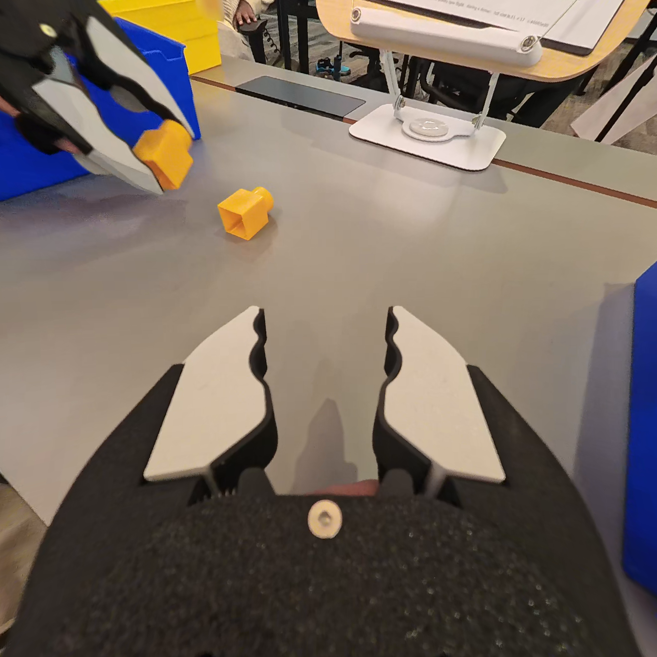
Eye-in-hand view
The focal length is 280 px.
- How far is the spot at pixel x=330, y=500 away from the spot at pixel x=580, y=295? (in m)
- 0.327 m
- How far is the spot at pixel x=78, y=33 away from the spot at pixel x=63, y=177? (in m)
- 0.202 m
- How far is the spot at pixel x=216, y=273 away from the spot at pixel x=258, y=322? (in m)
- 0.181 m
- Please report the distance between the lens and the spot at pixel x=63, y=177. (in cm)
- 34.4 cm
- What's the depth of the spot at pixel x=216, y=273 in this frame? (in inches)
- 10.6 in
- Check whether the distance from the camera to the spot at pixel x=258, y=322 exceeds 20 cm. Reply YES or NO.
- NO
